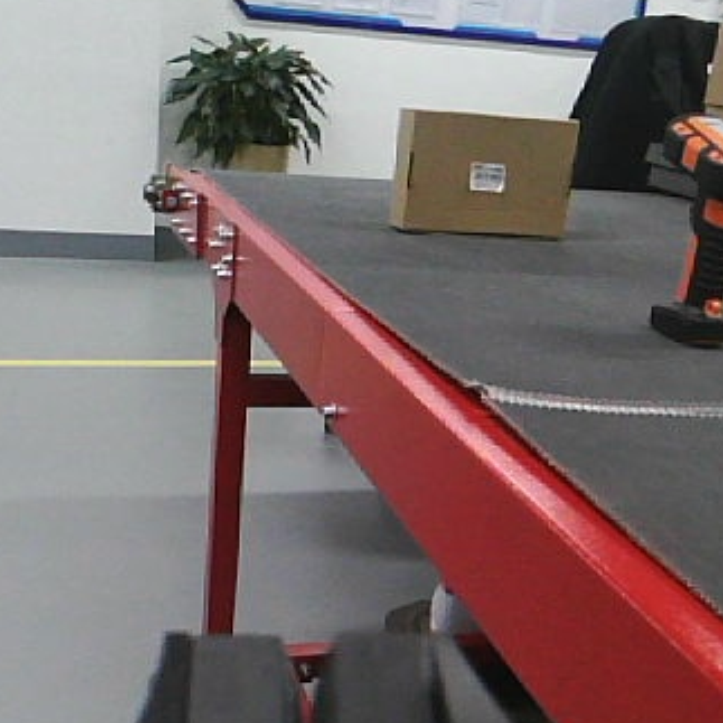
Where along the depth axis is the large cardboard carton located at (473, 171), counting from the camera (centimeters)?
The depth is 108.9 cm.
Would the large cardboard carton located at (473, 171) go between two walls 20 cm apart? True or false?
true
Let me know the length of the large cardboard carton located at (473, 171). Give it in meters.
I'd put the large cardboard carton located at (473, 171) at 0.175 m.
